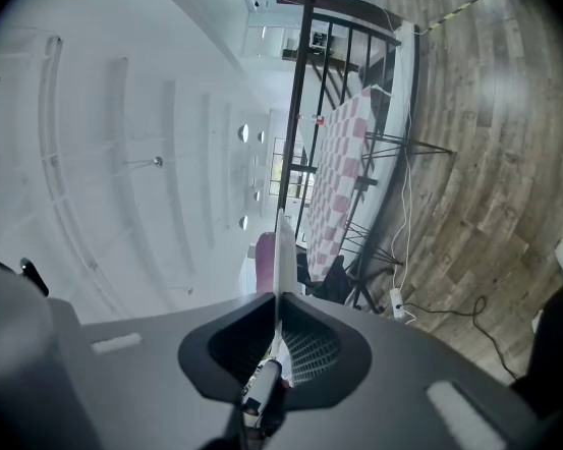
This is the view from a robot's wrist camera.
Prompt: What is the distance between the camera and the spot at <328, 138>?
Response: 0.99 meters

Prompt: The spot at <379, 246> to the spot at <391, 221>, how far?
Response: 0.31 meters

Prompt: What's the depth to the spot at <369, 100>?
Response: 0.50 meters

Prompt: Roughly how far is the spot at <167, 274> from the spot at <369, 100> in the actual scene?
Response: 4.72 meters

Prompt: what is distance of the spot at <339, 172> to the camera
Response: 0.75 meters

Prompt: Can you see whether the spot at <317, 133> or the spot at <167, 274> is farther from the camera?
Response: The spot at <167, 274>

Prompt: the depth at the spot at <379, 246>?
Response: 1.46 meters

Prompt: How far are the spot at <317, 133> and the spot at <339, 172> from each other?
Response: 0.74 meters

